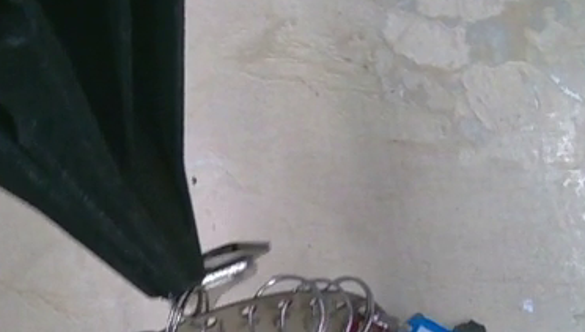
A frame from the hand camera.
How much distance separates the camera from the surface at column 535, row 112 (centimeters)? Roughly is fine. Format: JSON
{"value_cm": 31}
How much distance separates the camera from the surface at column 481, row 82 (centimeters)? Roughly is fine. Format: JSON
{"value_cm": 32}
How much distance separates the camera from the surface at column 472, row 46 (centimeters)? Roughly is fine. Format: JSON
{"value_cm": 33}
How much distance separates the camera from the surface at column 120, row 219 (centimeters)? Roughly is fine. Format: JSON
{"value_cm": 13}
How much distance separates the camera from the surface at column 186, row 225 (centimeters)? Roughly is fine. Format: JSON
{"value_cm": 15}
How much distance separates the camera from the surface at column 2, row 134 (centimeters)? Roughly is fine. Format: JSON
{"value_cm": 11}
